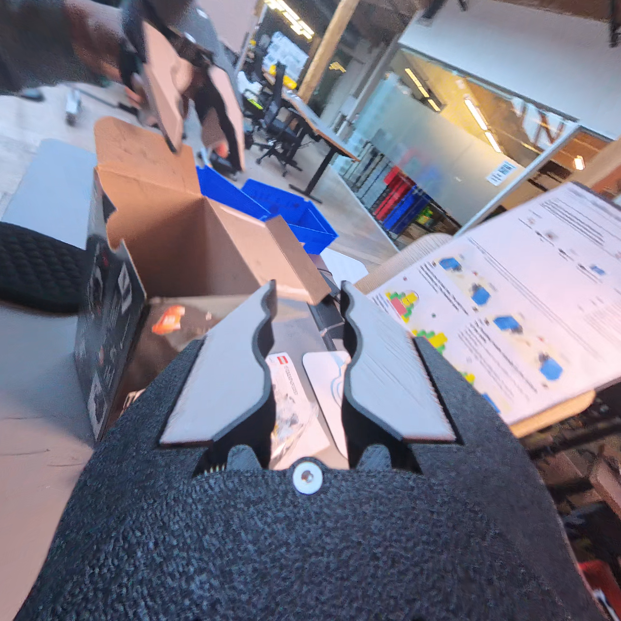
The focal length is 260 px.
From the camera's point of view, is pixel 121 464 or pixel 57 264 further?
pixel 57 264

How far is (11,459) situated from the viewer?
0.847ft

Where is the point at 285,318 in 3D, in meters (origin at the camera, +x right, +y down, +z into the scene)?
(-0.062, 0.020, 0.632)

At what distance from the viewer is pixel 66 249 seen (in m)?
0.412

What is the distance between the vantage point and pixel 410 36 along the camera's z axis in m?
4.773

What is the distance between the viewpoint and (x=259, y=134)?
421.5cm

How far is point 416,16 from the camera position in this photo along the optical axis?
15.393 ft

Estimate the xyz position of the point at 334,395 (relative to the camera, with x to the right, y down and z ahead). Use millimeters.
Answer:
(51, 179, 548)

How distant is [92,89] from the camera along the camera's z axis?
89.17 inches

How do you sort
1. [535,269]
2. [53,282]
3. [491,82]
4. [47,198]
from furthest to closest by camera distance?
[491,82], [47,198], [535,269], [53,282]

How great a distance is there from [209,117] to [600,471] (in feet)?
6.579

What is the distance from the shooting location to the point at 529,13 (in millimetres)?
3392

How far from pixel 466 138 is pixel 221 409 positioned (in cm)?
517.2

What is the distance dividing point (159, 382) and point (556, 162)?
467.9cm

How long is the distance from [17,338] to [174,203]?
0.274 m

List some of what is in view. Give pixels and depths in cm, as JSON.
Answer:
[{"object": "sheet", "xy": [504, 319], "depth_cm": 39.1}, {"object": "box", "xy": [174, 242], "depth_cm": 28.8}, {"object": "booklet", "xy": [292, 396], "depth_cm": 49.3}]

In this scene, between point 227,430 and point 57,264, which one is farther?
point 57,264

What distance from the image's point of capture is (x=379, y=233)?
4707 millimetres
